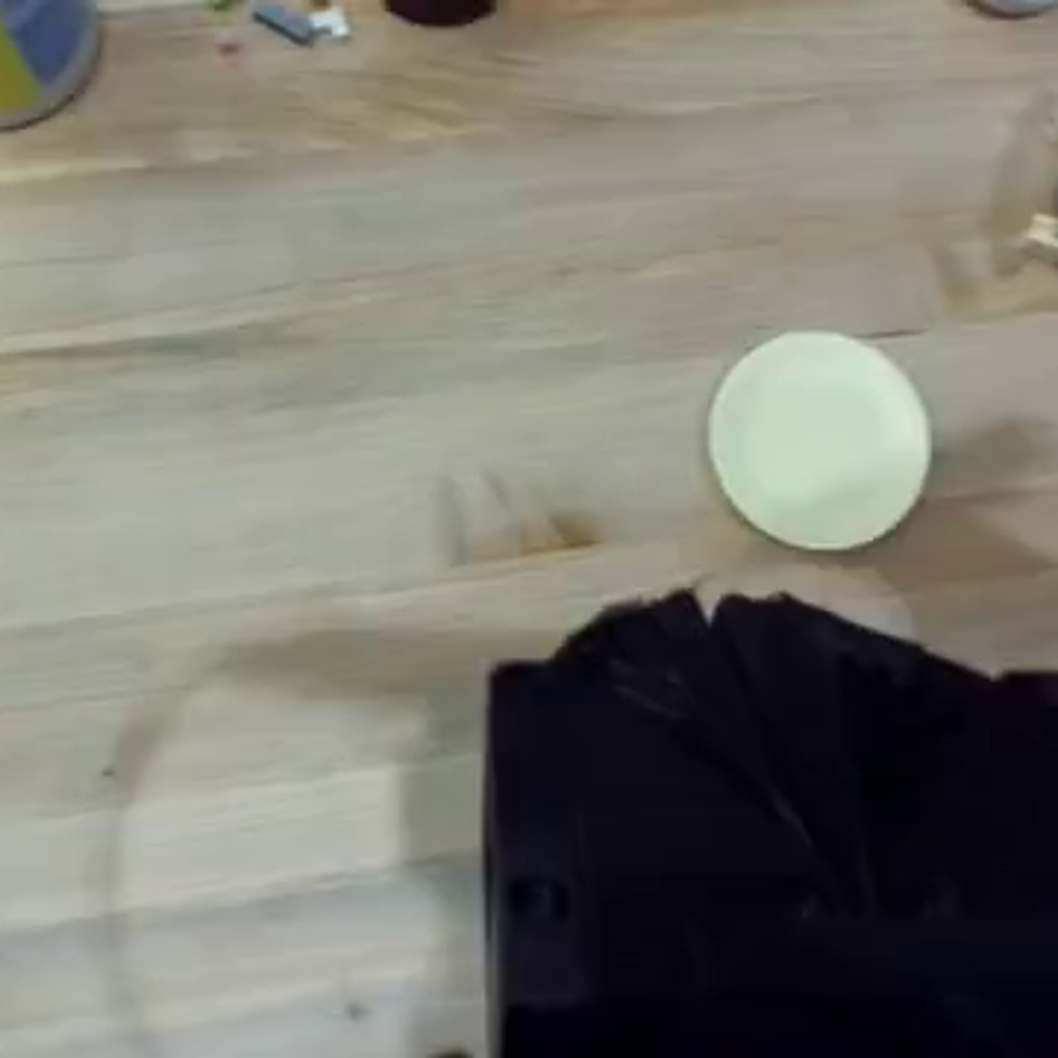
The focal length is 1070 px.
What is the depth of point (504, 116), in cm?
57.7
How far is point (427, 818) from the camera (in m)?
0.52
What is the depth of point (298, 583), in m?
0.53
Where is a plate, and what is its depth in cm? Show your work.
Pixel: (815, 415)
Edge pixels: (709, 440), (927, 440)
Size in the image = 927 − 709 = 218 px
Actual size ≈ 11.3 cm
Depth = focal length × actual size ÷ size in the image = 1070 × 11.3 ÷ 218 = 55.5 cm
